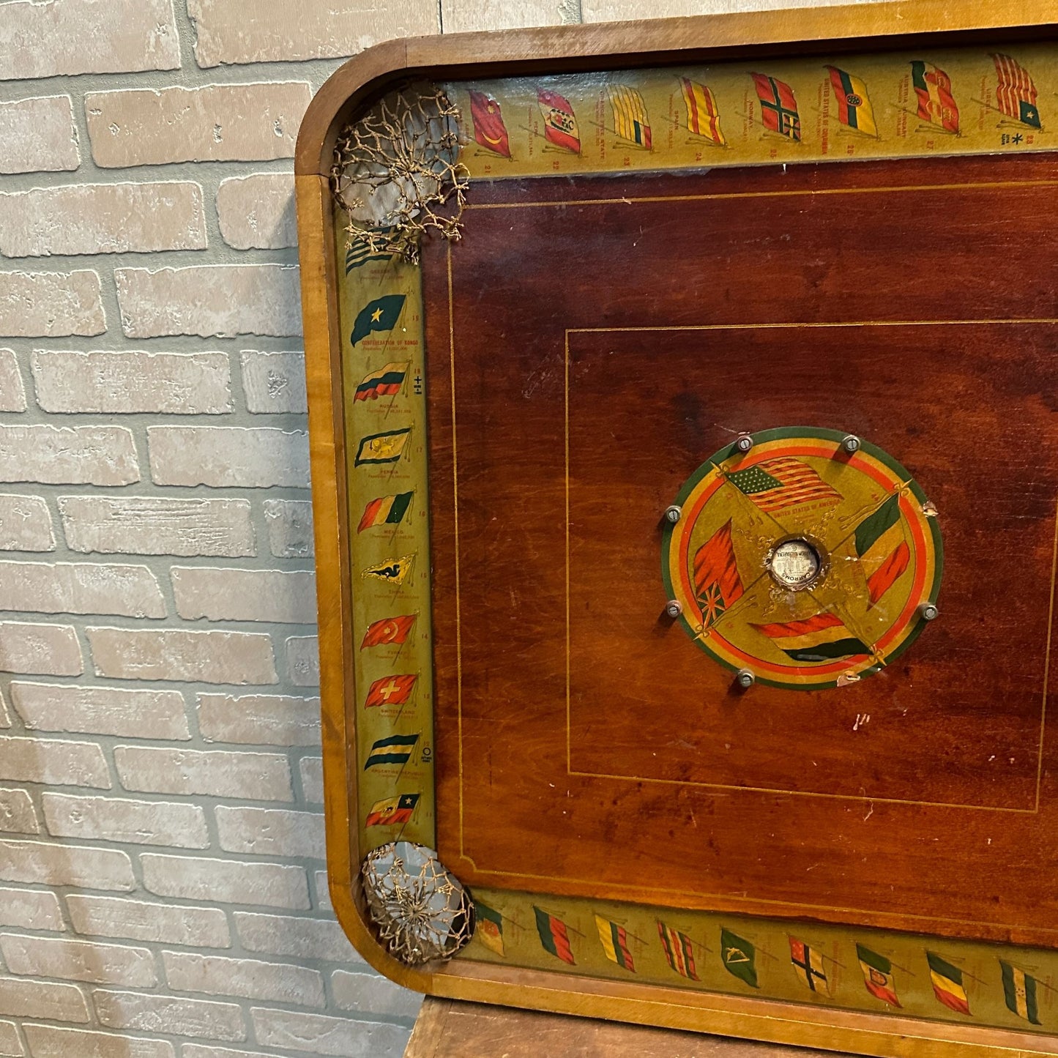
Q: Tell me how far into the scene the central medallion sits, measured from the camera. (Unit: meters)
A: 0.989 metres
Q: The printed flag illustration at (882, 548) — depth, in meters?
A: 0.972 metres
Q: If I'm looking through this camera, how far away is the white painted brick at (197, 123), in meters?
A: 1.077 metres
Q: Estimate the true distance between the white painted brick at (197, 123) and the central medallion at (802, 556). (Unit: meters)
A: 0.614 metres
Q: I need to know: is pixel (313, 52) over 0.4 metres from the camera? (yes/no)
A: yes
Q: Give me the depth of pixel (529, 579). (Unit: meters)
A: 1.023 metres
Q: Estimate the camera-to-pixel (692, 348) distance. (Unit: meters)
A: 0.965 metres
